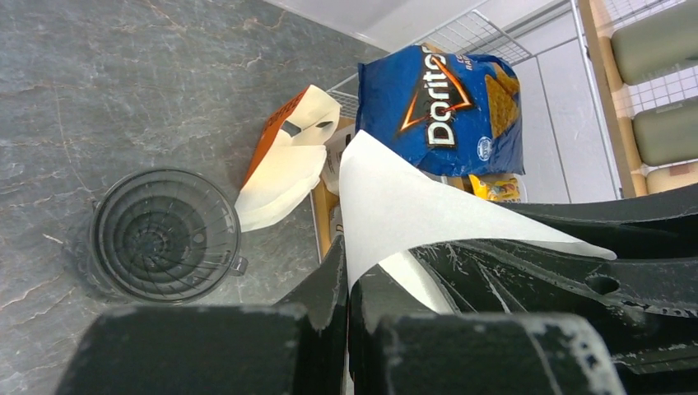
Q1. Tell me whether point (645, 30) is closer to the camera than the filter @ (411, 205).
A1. No.

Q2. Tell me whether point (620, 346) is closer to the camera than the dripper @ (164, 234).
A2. Yes.

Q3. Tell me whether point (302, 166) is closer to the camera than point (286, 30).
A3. Yes.

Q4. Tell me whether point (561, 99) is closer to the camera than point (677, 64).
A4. No.

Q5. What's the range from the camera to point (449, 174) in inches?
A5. 16.3 inches.

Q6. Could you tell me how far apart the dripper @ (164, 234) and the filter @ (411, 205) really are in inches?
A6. 10.7 inches.

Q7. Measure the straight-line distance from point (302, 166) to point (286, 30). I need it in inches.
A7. 11.7 inches.

